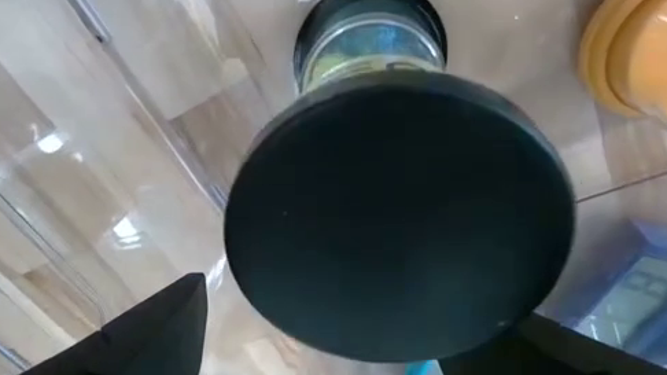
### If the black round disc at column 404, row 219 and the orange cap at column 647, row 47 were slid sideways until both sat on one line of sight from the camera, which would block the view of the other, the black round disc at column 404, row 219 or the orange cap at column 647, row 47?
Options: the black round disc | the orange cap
the black round disc

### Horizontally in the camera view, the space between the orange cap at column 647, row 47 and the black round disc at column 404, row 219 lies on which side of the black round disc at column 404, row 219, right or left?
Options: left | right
right

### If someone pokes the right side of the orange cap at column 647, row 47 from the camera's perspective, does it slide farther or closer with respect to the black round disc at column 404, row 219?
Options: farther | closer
closer

